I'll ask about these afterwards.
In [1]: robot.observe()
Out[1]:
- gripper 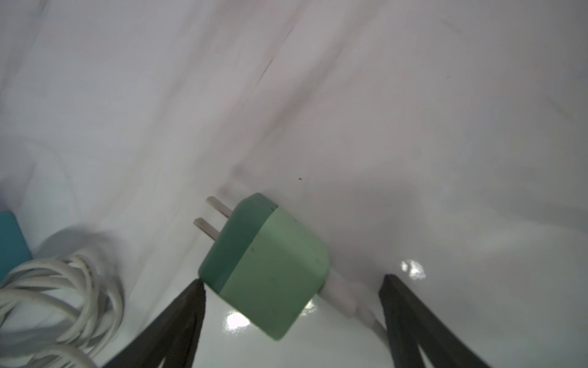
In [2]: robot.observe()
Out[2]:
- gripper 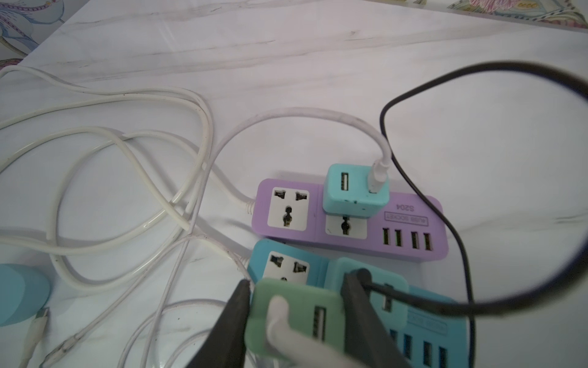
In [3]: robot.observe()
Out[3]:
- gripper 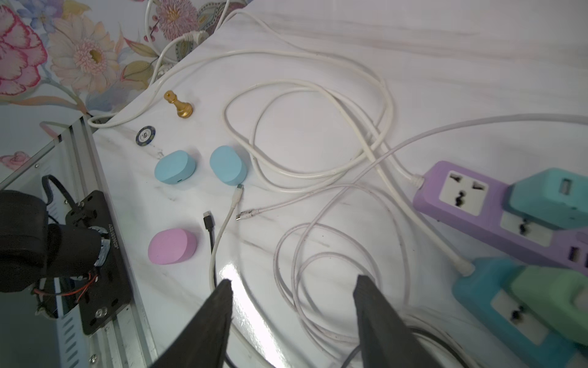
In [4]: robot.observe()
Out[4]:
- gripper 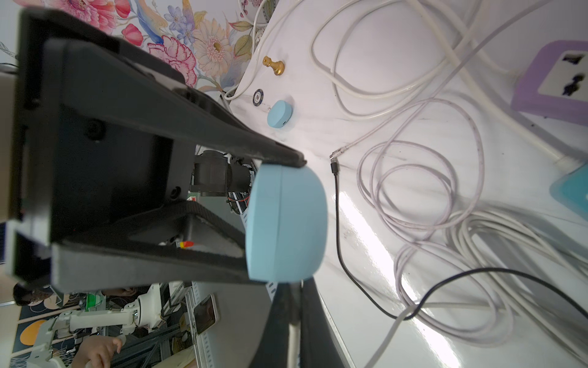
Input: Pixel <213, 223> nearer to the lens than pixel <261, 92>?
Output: yes
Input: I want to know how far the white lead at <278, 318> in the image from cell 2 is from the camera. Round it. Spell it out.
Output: eight centimetres
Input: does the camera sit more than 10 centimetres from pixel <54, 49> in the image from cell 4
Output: no
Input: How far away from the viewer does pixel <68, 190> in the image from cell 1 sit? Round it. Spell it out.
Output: fourteen centimetres
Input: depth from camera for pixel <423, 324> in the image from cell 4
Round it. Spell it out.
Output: twenty-five centimetres
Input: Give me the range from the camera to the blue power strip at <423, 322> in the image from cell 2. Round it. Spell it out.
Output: fourteen centimetres
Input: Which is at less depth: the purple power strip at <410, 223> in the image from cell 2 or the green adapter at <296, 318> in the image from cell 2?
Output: the green adapter
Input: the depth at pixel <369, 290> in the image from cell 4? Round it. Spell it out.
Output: twenty-nine centimetres
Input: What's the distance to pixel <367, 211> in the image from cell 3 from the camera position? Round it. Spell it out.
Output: twenty-four centimetres
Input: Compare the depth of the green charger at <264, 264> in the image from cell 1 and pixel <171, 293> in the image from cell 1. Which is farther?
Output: pixel <171, 293> in the image from cell 1
